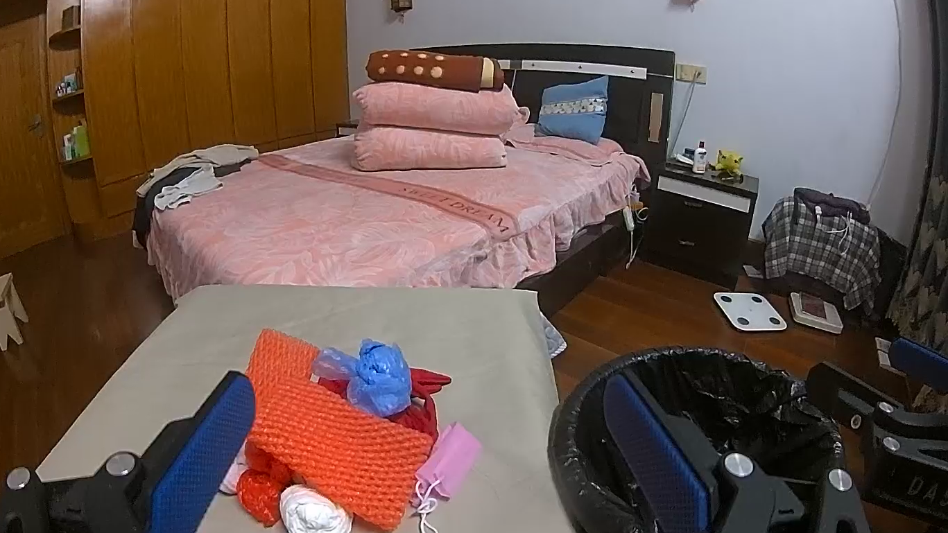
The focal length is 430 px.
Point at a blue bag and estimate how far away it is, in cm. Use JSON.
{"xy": [383, 377], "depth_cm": 39.0}
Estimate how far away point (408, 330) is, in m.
0.57
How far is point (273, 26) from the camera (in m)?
2.95
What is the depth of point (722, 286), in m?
1.61
